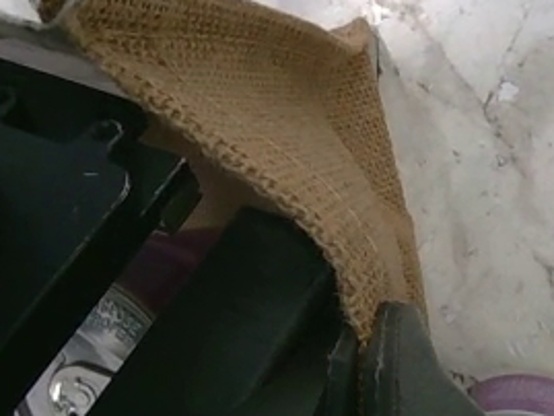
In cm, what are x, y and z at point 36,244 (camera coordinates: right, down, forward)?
(-3.1, 0.5, 11.2)

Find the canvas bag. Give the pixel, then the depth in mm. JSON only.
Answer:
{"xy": [270, 110], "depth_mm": 167}

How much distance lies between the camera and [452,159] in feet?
0.867

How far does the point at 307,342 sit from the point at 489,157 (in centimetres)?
15.8

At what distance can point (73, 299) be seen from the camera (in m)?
0.112

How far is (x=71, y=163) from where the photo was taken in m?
0.120

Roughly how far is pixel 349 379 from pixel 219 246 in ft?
0.114

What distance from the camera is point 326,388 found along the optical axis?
0.101 metres

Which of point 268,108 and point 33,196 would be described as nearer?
point 33,196

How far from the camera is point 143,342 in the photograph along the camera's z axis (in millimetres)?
124

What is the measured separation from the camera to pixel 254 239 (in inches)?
5.21

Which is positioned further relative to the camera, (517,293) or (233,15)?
(517,293)

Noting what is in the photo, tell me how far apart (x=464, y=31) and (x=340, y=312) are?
156mm

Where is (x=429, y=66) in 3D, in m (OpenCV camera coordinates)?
(0.051, -0.047, 0.265)

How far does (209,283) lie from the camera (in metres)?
0.129

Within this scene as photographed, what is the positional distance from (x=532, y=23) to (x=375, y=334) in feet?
0.526

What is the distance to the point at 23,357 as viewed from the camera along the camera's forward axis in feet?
0.353

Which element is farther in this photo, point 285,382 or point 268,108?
point 268,108
